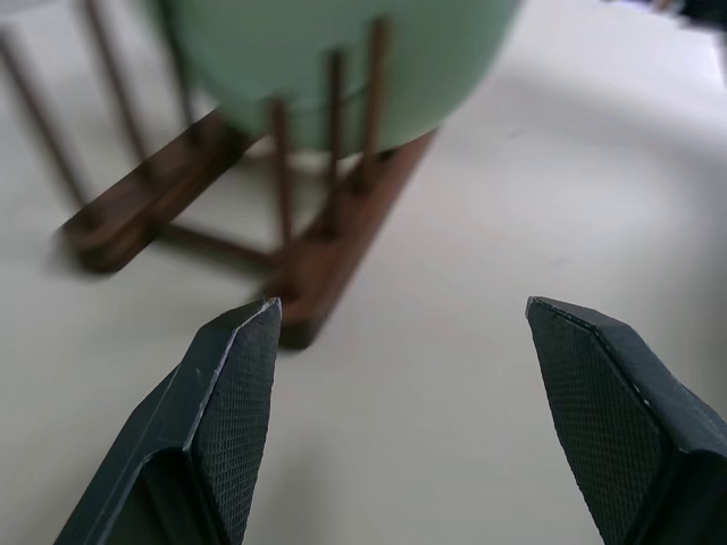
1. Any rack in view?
yes
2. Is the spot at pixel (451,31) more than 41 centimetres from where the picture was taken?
no
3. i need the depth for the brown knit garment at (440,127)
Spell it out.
no brown knit garment visible
